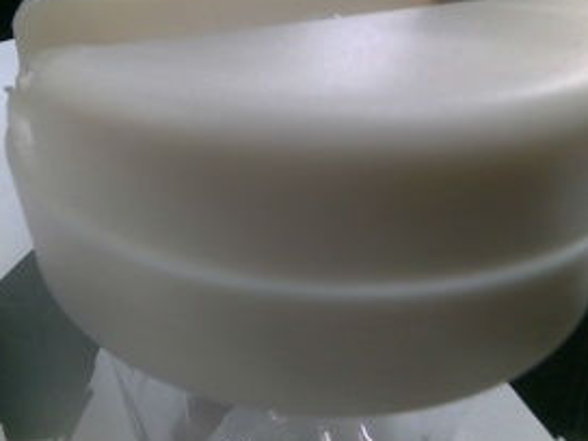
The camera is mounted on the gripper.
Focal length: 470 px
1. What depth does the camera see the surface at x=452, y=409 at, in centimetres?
About 14.3 centimetres
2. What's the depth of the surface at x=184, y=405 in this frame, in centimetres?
About 13.5 centimetres
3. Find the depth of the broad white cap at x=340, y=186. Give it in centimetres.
About 4.8 centimetres
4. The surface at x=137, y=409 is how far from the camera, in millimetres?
About 133 millimetres
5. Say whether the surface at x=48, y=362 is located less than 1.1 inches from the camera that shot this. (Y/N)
N
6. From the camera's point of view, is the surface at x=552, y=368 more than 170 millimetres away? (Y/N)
N
